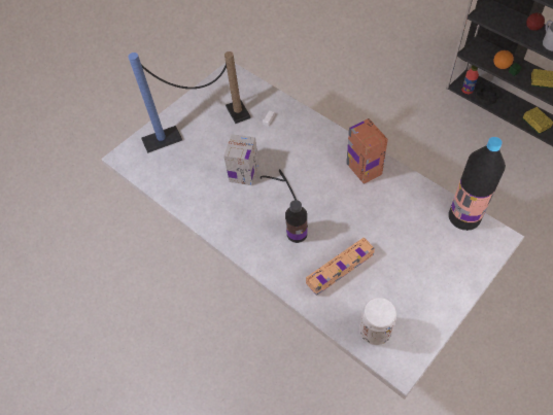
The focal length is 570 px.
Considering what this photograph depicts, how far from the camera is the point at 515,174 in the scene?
2443 millimetres

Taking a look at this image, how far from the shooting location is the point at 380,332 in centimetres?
126.9

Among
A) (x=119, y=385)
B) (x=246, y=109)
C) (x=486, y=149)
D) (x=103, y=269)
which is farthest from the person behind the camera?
(x=103, y=269)

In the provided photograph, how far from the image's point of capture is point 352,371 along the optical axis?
2.00 m

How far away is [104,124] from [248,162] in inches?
56.71

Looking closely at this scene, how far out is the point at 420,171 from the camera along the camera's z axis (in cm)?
248.1

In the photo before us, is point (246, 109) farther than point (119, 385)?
No

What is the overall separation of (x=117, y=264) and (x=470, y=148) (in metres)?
1.61

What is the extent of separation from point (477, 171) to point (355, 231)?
36.1cm

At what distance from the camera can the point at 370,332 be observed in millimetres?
1286

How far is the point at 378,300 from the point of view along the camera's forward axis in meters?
1.29

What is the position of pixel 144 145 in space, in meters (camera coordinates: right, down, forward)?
(-0.394, -0.184, 1.717)

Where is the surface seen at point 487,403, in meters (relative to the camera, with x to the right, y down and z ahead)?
(0.727, 0.673, 1.913)

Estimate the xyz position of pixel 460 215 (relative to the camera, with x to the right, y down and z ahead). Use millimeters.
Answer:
(481, 21, 1465)

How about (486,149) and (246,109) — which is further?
(246,109)

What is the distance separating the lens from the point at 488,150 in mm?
1284

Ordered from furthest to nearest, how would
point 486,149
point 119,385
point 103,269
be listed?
point 103,269
point 119,385
point 486,149

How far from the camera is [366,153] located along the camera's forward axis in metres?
1.50

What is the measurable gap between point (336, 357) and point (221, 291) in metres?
0.51

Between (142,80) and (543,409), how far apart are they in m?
1.67

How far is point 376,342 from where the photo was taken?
1.32 meters

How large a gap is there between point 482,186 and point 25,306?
176.6cm
